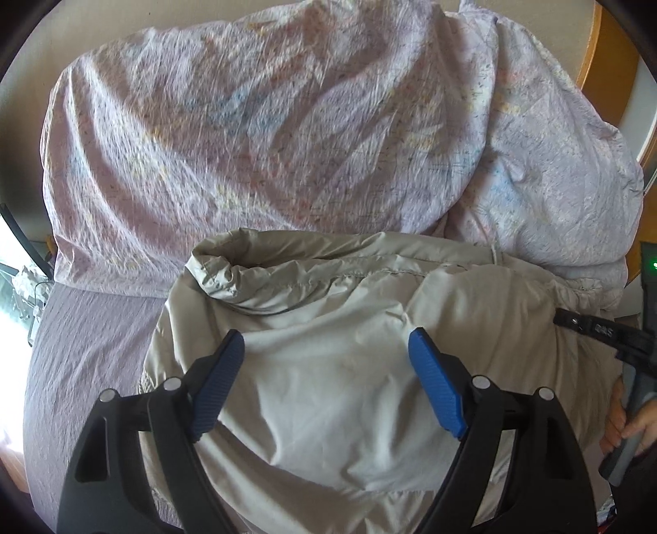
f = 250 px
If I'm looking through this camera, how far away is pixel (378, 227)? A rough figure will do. Approximately 33 cm.
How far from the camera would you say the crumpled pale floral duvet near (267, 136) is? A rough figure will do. Looks like 18 cm.
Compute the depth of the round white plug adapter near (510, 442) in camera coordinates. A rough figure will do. The camera can't see the round white plug adapter from here.
